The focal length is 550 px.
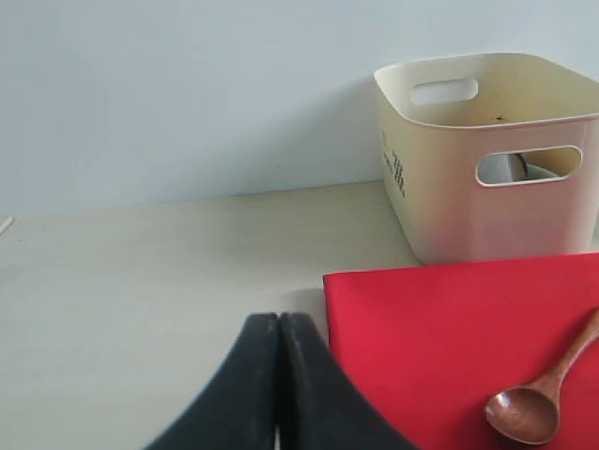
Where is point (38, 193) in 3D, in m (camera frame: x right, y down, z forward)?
(-0.318, -0.038, 0.665)

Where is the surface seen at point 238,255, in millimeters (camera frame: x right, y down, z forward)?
(-62, 31, 562)

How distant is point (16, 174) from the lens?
2.134ft

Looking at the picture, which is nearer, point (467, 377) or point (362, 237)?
point (467, 377)

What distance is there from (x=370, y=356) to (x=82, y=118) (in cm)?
43.2

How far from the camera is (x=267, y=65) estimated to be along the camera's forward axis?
60.7 cm

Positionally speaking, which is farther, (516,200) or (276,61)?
(276,61)

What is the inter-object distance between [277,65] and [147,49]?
14.2 cm

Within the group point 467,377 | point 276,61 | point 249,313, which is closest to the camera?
point 467,377

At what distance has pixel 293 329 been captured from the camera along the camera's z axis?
0.11 m

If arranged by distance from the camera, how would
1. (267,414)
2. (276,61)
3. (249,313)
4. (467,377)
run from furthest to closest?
(276,61), (249,313), (467,377), (267,414)

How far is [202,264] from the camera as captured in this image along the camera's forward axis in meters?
0.55

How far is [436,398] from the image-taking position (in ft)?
1.17

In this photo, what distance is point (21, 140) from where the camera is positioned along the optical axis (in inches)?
24.76

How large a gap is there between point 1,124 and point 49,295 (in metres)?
0.23

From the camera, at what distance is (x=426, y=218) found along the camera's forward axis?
0.48 metres

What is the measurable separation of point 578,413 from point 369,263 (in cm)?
22.4

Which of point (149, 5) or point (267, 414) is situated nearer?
point (267, 414)

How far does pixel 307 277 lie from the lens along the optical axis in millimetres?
515

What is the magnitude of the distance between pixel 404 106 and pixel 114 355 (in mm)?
414

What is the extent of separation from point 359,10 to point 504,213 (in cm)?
27.4

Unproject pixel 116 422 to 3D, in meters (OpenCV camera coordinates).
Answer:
(-0.125, 0.134, 0.380)

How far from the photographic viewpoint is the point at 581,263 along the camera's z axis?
465 millimetres
